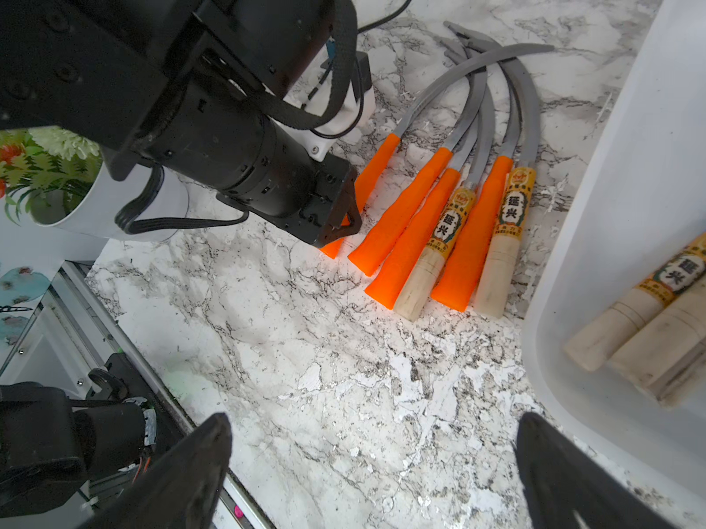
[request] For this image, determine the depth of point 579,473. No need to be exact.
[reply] Around 7 centimetres.
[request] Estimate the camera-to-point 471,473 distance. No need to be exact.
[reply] Around 24 centimetres.
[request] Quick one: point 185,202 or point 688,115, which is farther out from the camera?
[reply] Point 185,202.
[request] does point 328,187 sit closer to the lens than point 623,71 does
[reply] Yep.
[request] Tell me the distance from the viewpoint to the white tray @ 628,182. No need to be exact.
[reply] Around 24 centimetres.
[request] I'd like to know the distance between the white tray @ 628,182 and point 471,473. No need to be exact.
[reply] Around 26 centimetres.
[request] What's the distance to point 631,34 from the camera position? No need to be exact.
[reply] Around 27 centimetres.
